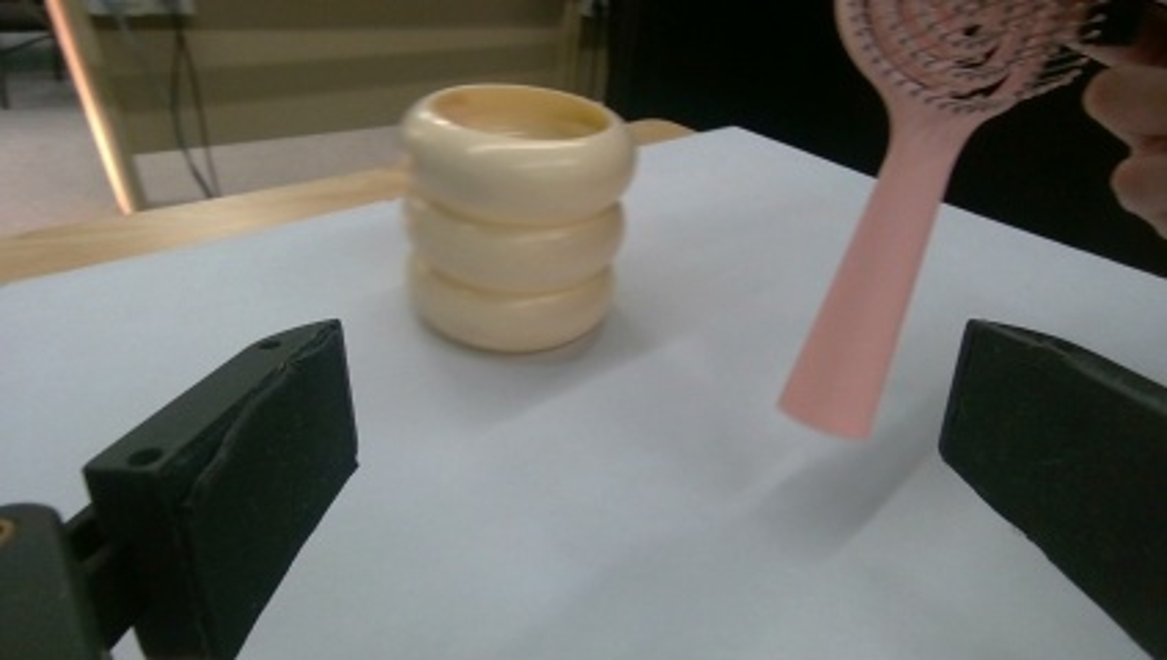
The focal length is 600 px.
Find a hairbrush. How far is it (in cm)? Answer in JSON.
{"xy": [959, 59], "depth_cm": 17.5}
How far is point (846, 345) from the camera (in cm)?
19.4
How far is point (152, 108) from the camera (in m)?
1.222
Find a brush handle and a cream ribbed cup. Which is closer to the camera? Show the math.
Brush handle: pixel (832, 391), depth ~ 19.5 cm
Cream ribbed cup: pixel (521, 152), depth ~ 22.7 cm
Compare the depths: 19.5 < 22.7
Answer: brush handle
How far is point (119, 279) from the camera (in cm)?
29.7
